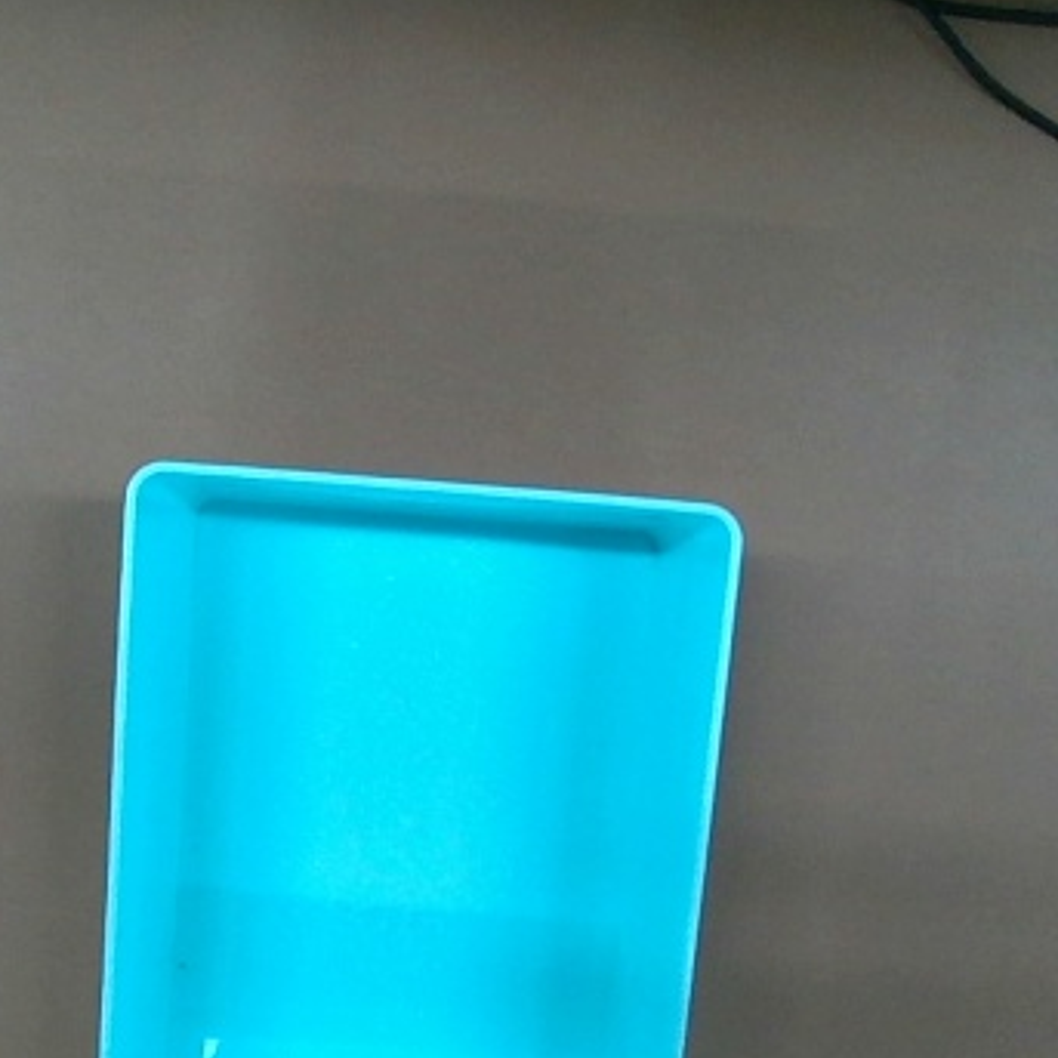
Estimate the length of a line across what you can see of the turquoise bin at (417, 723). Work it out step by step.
Actual span ≈ 24.5 cm
Edge pixels: (113, 840), (700, 886)
Apparent span = √((700 - 113)² + (886 - 840)²) = 589 px
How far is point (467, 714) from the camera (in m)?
0.578
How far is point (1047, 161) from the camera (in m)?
0.543
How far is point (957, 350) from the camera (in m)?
0.553
